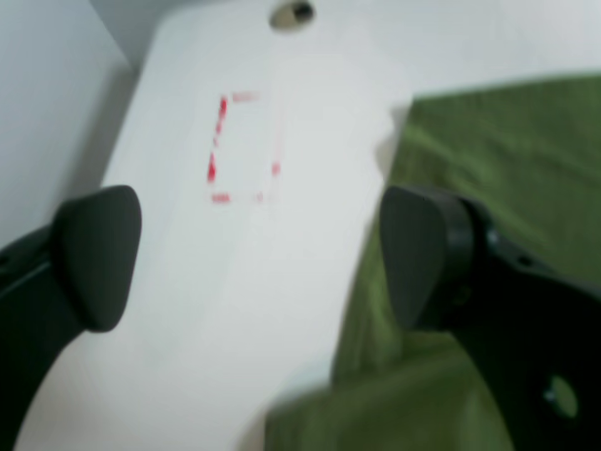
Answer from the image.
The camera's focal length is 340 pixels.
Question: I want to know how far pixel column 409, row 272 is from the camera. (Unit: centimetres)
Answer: 8.7

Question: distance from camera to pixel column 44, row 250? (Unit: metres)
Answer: 0.067

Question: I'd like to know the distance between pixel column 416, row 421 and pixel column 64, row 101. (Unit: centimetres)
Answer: 69.3

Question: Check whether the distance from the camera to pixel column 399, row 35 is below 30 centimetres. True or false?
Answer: false

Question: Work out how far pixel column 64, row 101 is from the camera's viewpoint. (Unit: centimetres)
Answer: 56.7

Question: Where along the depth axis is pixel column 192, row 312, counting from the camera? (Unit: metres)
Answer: 0.303

